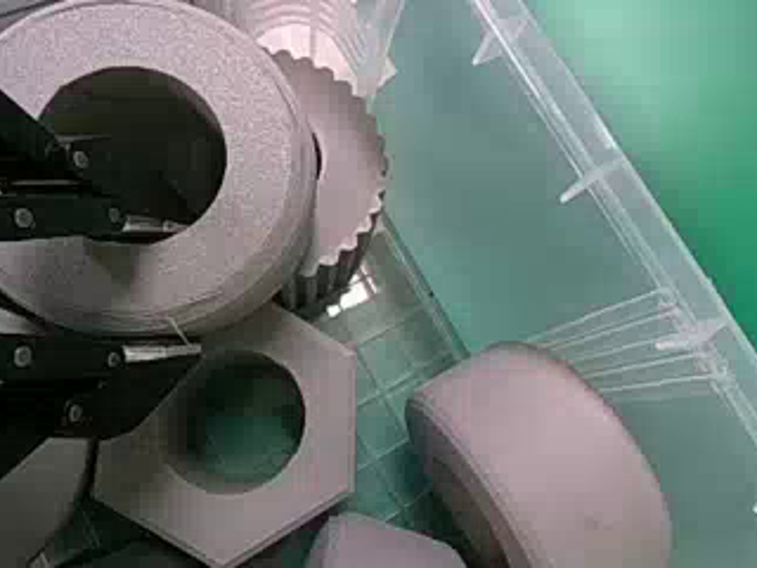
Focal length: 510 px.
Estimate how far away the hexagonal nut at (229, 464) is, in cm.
16.7
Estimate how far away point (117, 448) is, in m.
0.169
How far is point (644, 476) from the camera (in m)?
0.151
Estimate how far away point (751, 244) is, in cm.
31.8
